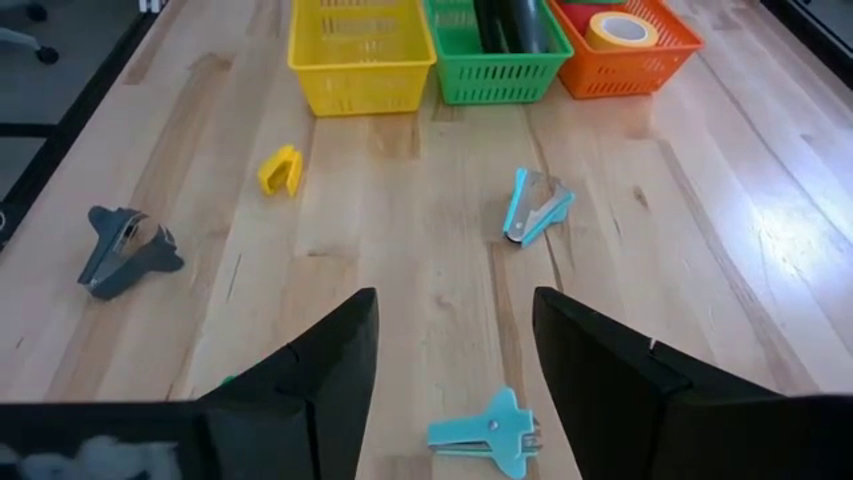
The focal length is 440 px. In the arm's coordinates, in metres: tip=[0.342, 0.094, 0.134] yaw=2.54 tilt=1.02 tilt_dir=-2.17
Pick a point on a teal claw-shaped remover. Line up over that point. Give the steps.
Teal claw-shaped remover: at (489, 434)
Going straight down, the gripper lands at: (448, 433)
Gap right in the image ~ 0.018 m
Gap up in the image ~ -0.002 m
Image right, in the arm's axes = (cos(yaw), sin(yaw)) = (cos(2.54), sin(2.54)) = (-0.824, 0.566)
Image up, in the arm's axes = (-sin(yaw), cos(yaw)) = (-0.566, -0.824)
Move = gap right * image right + gap up * image up = 0.018 * (-0.824, 0.566) + (-0.002) * (-0.566, -0.824) = (-0.014, 0.012) m
Goal = tip + move = (0.342, 0.094) + (-0.014, 0.012) = (0.328, 0.106) m
Distance to move = sqrt((-0.014)**2 + 0.012**2) = 0.018 m
Lined up before the move (within 0.02 m)? 0.018 < 0.02, so yes
